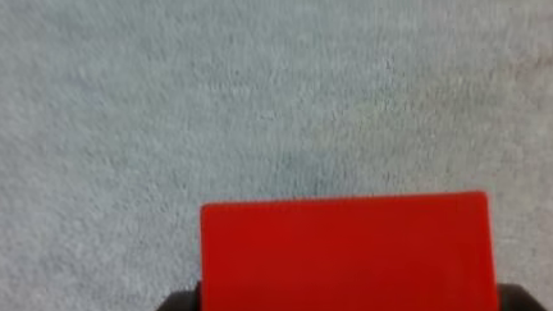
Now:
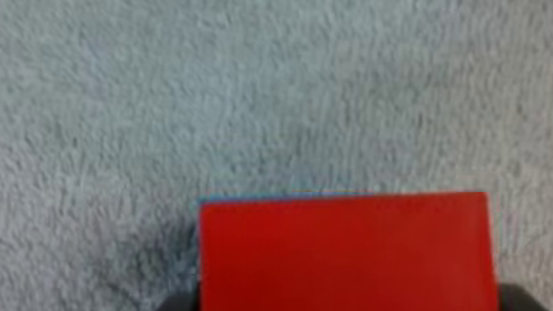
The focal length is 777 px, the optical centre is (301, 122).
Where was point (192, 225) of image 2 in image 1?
hidden
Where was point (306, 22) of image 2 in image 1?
[320, 116]
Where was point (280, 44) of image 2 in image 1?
[305, 129]
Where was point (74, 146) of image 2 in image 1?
[185, 187]
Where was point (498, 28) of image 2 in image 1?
[435, 122]
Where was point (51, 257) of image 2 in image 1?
[172, 252]
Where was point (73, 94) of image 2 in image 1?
[184, 157]
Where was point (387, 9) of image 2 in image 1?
[368, 110]
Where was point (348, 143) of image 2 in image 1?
[345, 189]
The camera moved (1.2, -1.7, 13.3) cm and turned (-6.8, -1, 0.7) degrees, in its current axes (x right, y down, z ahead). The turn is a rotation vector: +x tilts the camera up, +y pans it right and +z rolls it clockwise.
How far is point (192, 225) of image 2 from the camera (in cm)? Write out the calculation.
In image 1: hidden, so can't triangulate
Depth ≈ 18.8 cm
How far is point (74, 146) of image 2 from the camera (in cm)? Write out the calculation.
In image 1: (185, 187)
Lens distortion: small
Corrected for the turn = (185, 187) rotated by (6.8, 1, -0.7) degrees = (199, 96)
Parallax in x = 199 − 74 = 125 px
Pixels from centre = 199 − 301 = -102 px
Depth = (focal length × move right − pixels from centre × move ahead) ÷ parallax = (777 × 1.2 − (-102) × 13.3) ÷ 125 = (932.4 − (-1356.6)) ÷ 125 = 2289 ÷ 125 = 18.3 cm
